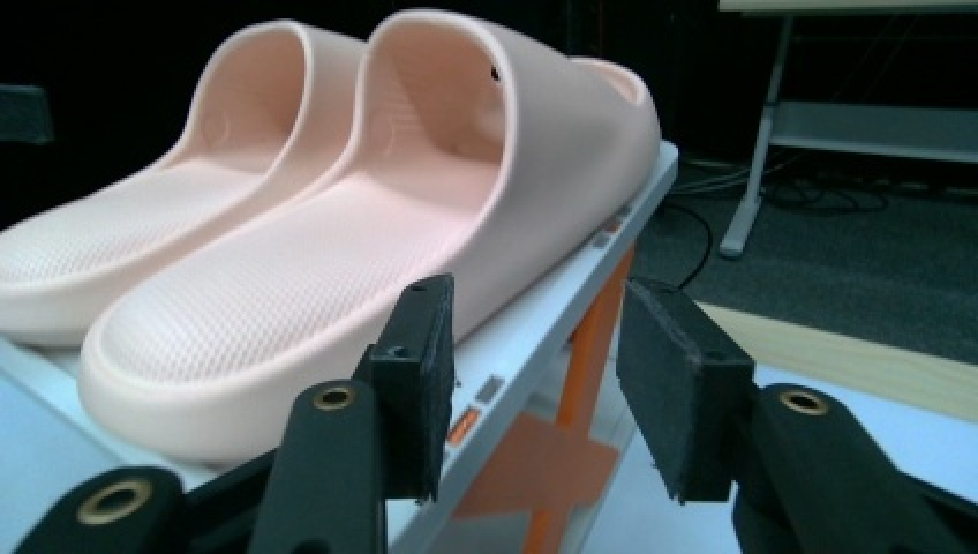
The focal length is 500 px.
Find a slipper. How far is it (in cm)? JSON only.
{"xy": [289, 285], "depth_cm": 13.4}
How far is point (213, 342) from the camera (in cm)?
11.9
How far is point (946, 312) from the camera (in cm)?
132.0
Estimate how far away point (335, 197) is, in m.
0.186
